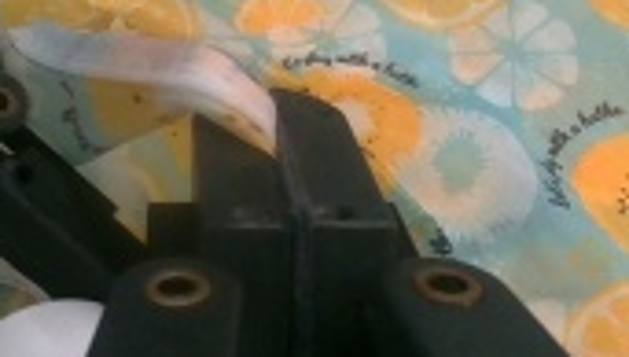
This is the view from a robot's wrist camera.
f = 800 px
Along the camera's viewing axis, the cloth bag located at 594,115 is 27 centimeters out.
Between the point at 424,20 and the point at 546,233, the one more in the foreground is the point at 546,233.
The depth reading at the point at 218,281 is 7 centimeters.
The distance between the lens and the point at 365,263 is 8 centimeters.
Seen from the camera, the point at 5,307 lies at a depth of 22 centimeters.
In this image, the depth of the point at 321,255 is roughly 8 centimeters.
